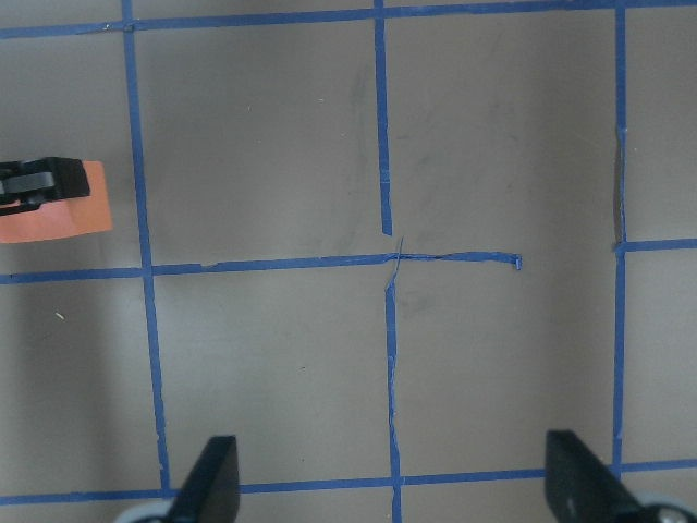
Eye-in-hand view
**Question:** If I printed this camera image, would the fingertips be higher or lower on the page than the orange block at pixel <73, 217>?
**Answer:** Lower

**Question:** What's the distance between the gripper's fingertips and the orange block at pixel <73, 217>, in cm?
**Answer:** Around 35.4 cm

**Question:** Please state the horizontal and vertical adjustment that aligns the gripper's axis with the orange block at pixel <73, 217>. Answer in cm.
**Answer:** Left by 23.8 cm / up by 6.9 cm

